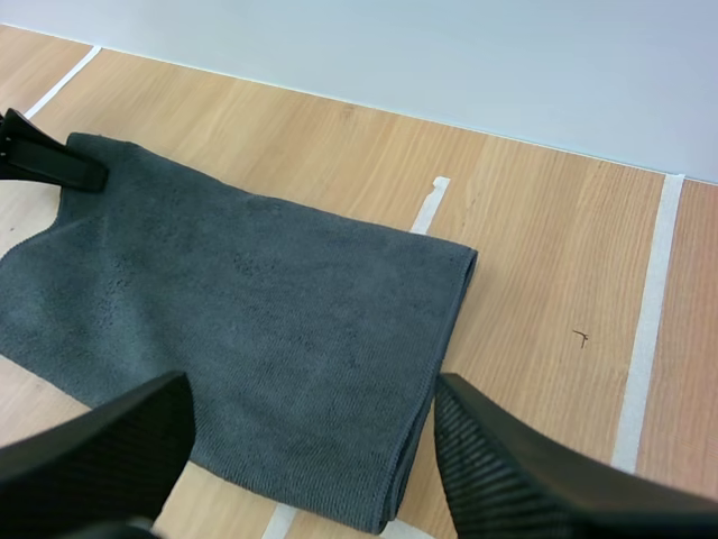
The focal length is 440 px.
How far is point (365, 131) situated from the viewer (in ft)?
1.28

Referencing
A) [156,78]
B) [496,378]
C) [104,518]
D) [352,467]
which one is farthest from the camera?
[156,78]

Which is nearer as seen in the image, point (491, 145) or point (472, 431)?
point (472, 431)

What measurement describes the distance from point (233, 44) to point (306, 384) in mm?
333

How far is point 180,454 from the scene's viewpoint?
4.11 inches

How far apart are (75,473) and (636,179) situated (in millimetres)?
380

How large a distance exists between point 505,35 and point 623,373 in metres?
0.23

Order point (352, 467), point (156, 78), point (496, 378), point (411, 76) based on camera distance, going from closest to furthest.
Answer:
point (352, 467) → point (496, 378) → point (411, 76) → point (156, 78)

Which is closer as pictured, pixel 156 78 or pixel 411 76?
pixel 411 76

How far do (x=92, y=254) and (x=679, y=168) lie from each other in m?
0.46

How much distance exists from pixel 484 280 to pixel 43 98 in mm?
509

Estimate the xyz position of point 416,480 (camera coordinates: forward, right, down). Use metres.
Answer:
(0.250, 0.031, 0.120)

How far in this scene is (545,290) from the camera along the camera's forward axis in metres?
0.30

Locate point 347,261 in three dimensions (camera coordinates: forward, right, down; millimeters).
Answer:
(312, -12, -9)

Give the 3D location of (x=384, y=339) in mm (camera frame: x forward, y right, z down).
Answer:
(281, 13, 43)

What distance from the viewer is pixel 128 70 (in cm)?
48.0

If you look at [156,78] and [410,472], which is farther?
[156,78]

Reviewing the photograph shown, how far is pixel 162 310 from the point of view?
315mm

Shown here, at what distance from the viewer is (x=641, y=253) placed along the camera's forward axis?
30.2cm

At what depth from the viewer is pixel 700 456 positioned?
24.0cm

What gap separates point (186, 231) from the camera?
0.35m

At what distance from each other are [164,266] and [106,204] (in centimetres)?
8.8

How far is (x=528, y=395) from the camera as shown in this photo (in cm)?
26.6
